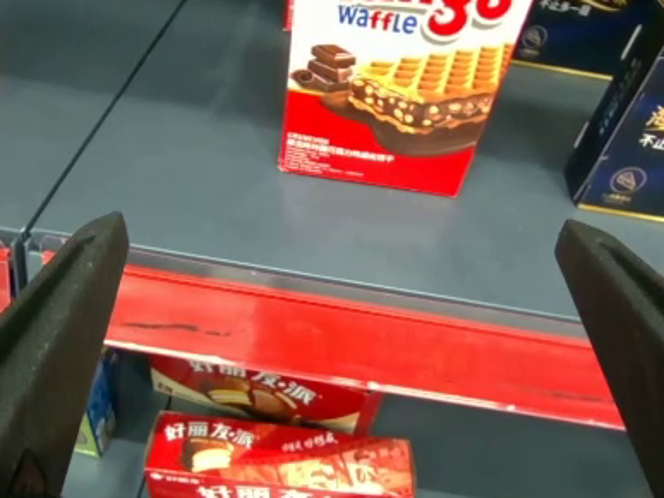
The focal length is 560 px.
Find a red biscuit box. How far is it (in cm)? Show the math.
Pixel: (275, 467)
Edges: (147, 462), (414, 492)
Apparent size = √((414 − 147)² + (492 − 462)²) = 269 px
Actual size ≈ 24.5 cm
Depth = focal length × actual size / apparent size = 560 × 24.5 / 269 = 51.0 cm
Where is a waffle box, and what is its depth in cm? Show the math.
Pixel: (404, 60)
Edges: (289, 56), (507, 69)
Apparent size = √((507 − 289)² + (69 − 56)²) = 218 px
Actual size ≈ 10.1 cm
Depth = focal length × actual size / apparent size = 560 × 10.1 / 218 = 25.9 cm
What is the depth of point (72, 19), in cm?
39.9
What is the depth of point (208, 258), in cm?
25.8
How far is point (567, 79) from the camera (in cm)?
43.2
